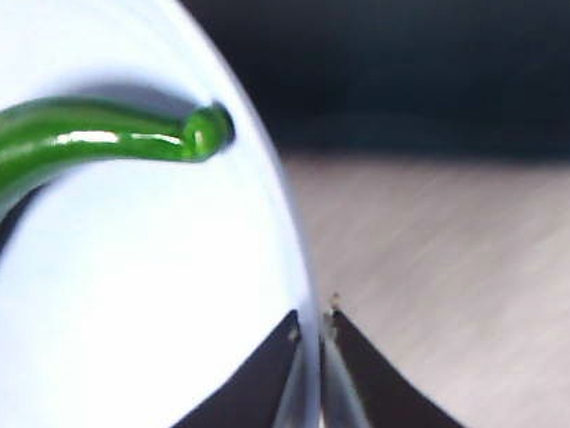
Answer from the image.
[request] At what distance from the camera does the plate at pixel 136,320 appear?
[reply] 17.0cm
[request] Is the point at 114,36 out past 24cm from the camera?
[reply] No
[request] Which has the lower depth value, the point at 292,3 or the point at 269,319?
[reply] The point at 269,319
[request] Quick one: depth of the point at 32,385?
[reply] 19.1cm
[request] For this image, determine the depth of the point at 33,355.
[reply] 18.9cm
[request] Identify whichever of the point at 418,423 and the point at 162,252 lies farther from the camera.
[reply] The point at 162,252
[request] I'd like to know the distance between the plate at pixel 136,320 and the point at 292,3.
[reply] 16.1cm
